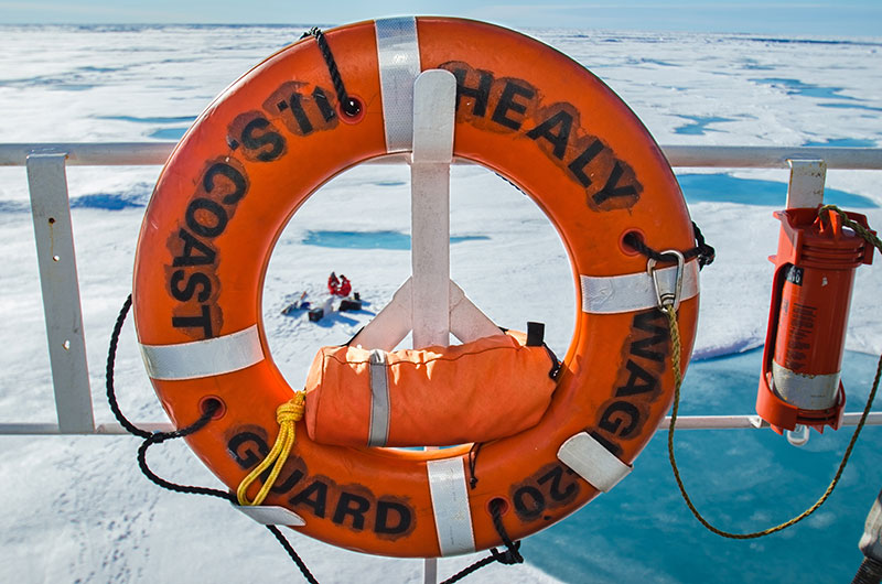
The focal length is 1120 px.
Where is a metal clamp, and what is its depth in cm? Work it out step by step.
Position in the image: (677, 281)
Opposite edges: (667, 306), (668, 249)
Size in the image = √((668 − 667)² + (306 − 249)²) = 57 px
Real size ≈ 7.7 cm
Distance = focal length × real size / size in the image = 1120 × 7.7 / 57 = 151.3 cm
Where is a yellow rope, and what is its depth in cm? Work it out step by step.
Position in the image: (277, 451)
Opposite edges: (248, 504), (303, 392)
Size in the image = √((303 − 248)² + (504 − 392)²) = 125 px
Real size ≈ 17.1 cm
Distance = focal length × real size / size in the image = 1120 × 17.1 / 125 = 153.2 cm
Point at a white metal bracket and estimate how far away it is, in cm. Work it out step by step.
Position in the image: (429, 235)
Opposite edges: (425, 345), (438, 69)
Size in the image = √((438 − 425)² + (345 − 69)²) = 276 px
Real size ≈ 40.6 cm
Distance = focal length × real size / size in the image = 1120 × 40.6 / 276 = 164.8 cm
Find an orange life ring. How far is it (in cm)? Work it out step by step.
Position in the image: (319, 146)
Opposite edges: (138, 247), (694, 304)
Size in the image = √((694 − 138)² + (304 − 247)²) = 559 px
Real size ≈ 75.0 cm
Distance = focal length × real size / size in the image = 1120 × 75.0 / 559 = 150.3 cm
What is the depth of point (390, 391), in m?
1.50
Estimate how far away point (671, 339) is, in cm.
152.2
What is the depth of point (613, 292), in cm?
152.7
